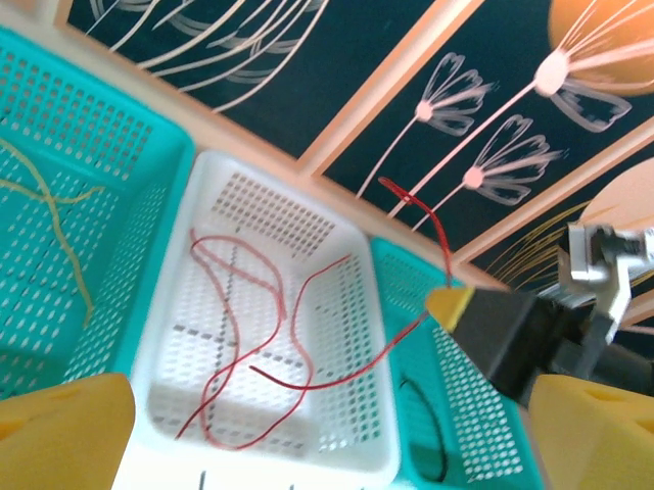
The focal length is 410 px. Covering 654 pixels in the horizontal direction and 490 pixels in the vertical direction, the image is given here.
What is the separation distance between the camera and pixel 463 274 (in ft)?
2.60

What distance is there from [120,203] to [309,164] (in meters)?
0.26

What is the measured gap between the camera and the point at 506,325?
0.792 ft

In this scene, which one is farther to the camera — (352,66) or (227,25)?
(352,66)

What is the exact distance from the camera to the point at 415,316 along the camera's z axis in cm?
73.4

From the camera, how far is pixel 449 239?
0.72 metres

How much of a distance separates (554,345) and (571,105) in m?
0.44

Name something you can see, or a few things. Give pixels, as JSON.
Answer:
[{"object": "black cable", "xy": [442, 441]}]

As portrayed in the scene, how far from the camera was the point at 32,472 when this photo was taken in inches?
2.50

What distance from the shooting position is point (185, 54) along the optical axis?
467mm

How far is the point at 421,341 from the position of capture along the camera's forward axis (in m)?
0.71

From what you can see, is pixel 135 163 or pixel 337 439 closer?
pixel 337 439

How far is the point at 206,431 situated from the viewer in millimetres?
390

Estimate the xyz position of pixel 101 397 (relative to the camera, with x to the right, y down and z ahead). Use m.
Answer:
(-0.045, 0.031, 0.081)

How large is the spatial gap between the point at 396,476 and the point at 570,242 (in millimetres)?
284

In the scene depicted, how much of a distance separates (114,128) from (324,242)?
0.30 metres

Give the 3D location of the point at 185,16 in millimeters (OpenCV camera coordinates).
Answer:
(-153, -252, 438)

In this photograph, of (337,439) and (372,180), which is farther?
(372,180)
